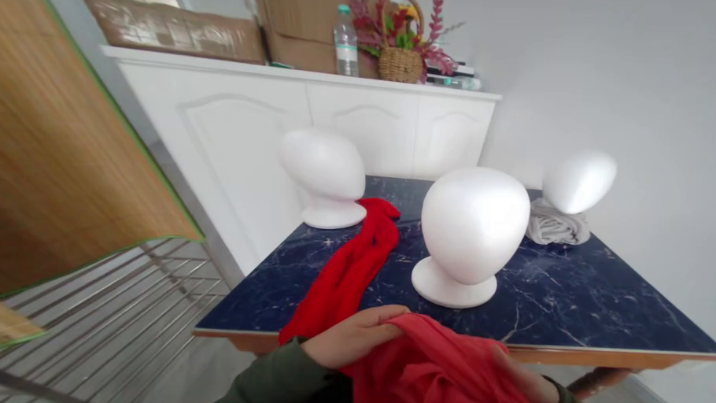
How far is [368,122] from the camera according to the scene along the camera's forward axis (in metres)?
0.971

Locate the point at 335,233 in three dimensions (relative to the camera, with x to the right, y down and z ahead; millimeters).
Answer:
(-52, 106, 643)

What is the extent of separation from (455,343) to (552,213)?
541 millimetres

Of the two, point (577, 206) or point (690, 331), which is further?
point (577, 206)

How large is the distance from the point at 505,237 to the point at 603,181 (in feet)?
1.453

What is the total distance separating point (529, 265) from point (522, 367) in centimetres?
35.5

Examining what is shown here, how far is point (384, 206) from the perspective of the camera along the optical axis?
0.726 metres

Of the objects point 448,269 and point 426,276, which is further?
point 426,276

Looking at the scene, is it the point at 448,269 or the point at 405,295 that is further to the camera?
the point at 405,295

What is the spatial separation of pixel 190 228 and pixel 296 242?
59.4cm

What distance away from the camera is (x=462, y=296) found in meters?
0.362

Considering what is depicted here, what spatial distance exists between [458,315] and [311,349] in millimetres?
243

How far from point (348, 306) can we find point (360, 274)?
0.269ft

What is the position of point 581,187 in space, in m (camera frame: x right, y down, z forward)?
(0.519, -0.053, 0.475)

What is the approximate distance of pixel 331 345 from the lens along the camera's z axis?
23.7 cm

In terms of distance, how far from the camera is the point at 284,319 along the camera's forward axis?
1.285 ft

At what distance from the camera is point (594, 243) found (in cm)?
51.4

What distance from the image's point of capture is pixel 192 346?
1295 mm

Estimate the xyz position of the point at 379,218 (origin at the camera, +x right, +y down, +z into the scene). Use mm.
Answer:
(60, 62, 676)

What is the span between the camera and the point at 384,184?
0.939 metres

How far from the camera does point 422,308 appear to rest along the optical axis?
1.261 ft
